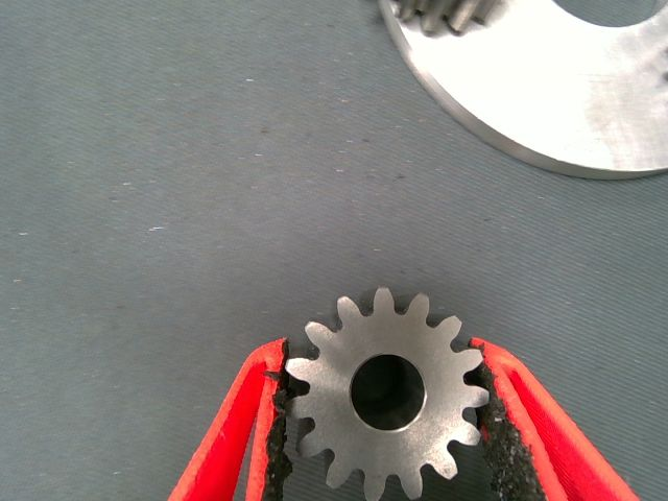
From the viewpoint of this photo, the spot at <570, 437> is 6.6 centimetres away.
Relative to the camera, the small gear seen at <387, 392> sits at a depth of 9.0 centimetres.
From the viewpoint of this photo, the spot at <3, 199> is 10.4 centimetres away.
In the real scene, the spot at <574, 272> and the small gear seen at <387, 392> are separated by 6.9 centimetres, point to point.
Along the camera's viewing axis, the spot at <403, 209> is 11.4 centimetres out.
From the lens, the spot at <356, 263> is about 11.1 centimetres away.
